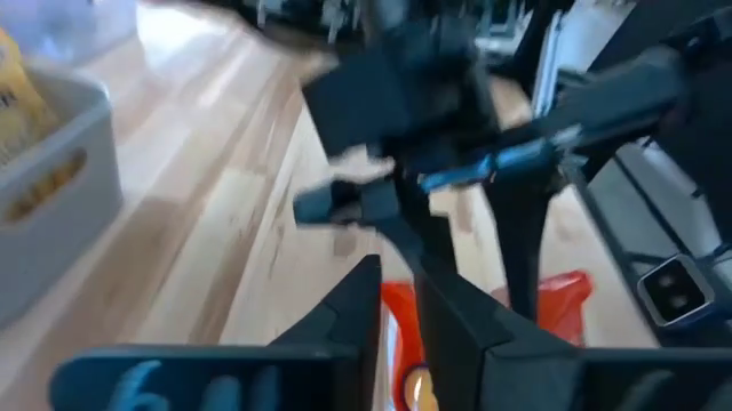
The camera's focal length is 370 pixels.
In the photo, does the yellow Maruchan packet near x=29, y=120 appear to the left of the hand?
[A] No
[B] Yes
[B]
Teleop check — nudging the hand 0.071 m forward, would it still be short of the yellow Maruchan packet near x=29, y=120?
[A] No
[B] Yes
[B]
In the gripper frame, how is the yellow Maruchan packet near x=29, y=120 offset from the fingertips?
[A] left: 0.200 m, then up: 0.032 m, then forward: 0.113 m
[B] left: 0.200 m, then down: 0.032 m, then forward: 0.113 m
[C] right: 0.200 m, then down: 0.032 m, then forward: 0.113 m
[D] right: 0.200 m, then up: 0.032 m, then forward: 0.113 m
[A]
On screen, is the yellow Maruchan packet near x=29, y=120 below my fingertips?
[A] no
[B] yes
[A]
